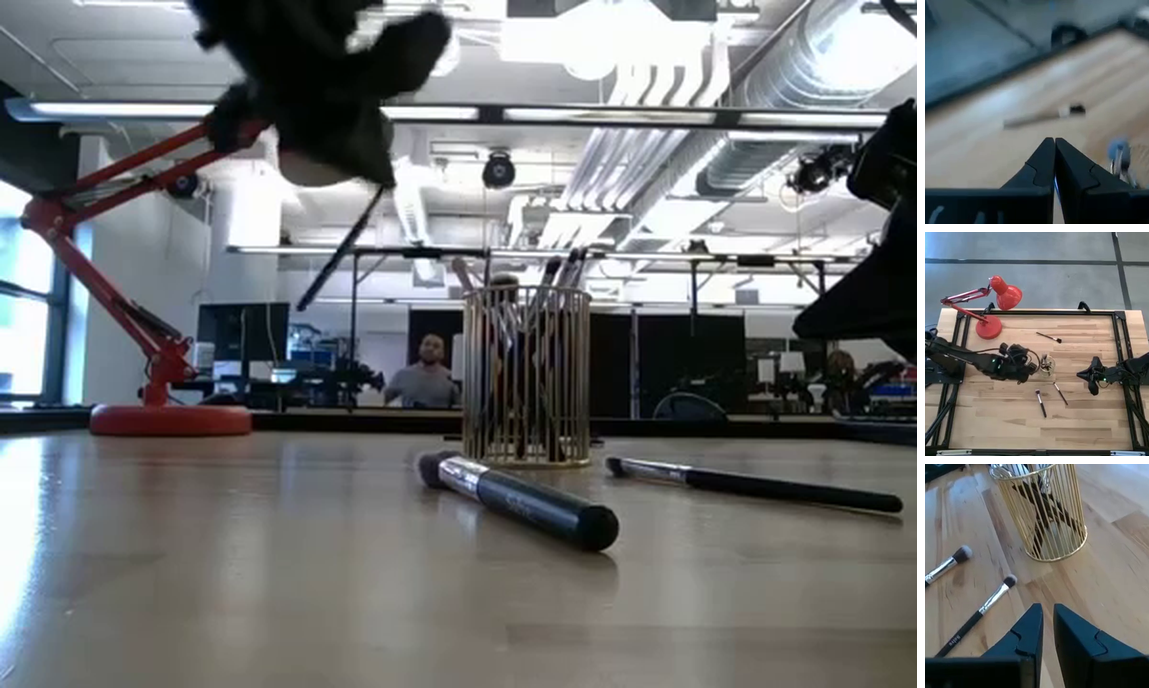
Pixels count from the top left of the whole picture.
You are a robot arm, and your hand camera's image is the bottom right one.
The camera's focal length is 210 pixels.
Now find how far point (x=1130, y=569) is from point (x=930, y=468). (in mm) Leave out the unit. 613
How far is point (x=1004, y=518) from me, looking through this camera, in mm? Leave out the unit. 341
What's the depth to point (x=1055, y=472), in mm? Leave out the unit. 183
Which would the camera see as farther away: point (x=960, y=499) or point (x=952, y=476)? point (x=952, y=476)
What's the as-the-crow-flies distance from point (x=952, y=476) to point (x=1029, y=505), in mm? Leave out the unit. 472
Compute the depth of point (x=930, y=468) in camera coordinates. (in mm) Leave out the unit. 584
